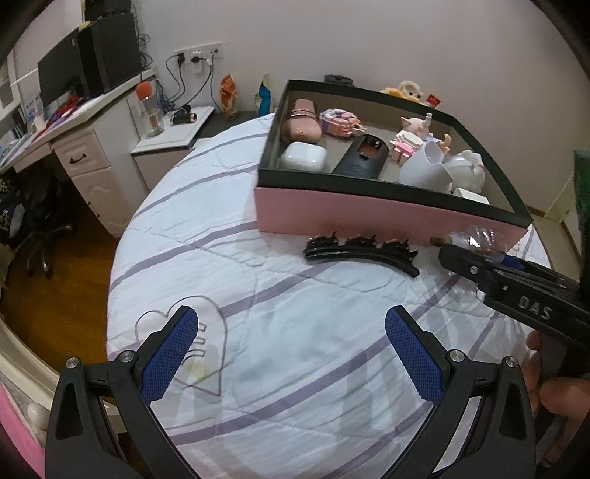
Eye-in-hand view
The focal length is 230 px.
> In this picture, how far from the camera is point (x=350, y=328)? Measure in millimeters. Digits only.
135
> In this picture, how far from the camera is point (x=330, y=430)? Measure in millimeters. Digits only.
95
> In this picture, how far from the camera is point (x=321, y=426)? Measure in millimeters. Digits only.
97
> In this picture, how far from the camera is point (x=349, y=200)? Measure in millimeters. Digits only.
145
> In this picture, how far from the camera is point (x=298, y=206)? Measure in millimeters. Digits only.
155
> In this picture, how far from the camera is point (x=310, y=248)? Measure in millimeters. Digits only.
160
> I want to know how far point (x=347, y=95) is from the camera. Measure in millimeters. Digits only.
275
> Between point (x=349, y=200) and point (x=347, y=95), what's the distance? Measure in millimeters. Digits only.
232
